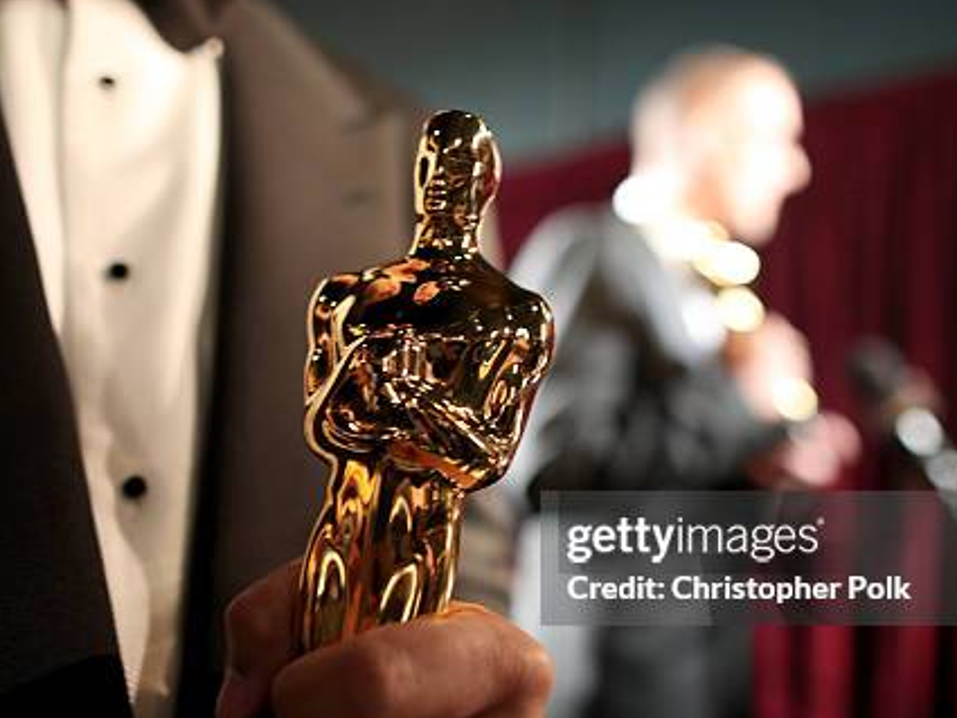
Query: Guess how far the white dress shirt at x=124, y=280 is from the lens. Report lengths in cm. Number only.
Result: 81.2
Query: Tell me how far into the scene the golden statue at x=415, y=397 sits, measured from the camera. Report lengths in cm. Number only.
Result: 59.6
